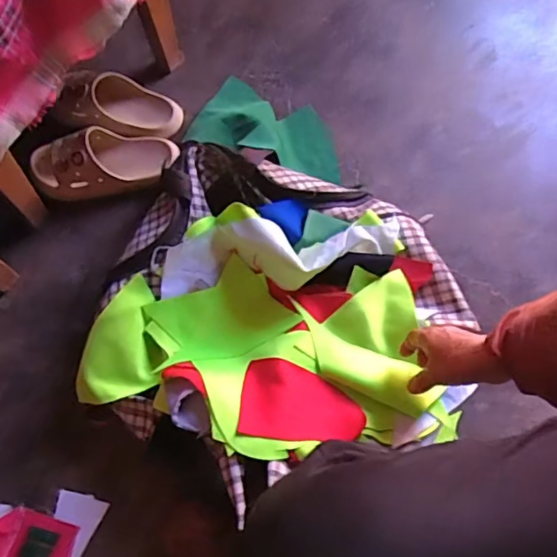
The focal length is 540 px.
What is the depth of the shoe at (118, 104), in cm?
85.7
